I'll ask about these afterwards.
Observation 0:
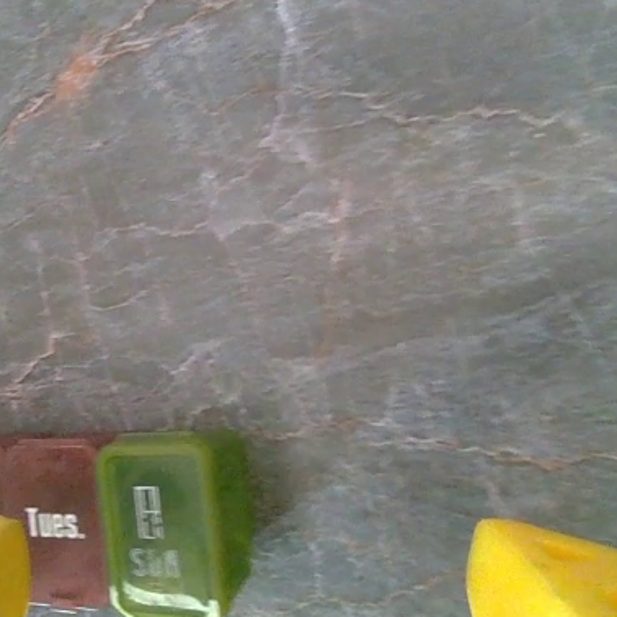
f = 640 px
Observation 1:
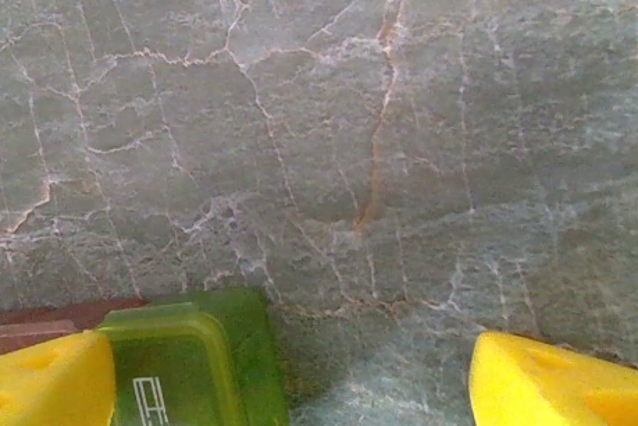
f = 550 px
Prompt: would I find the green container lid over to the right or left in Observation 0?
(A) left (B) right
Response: A

